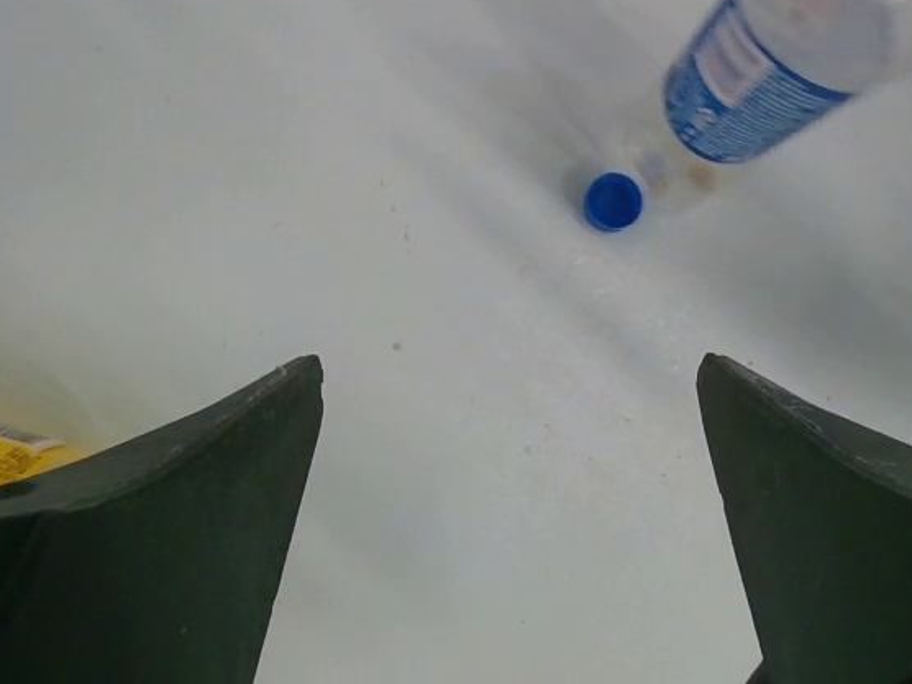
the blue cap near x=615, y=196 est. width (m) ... 0.031
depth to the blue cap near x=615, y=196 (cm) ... 34.1
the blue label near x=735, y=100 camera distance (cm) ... 24.1
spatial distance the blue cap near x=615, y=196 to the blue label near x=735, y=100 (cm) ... 10.6
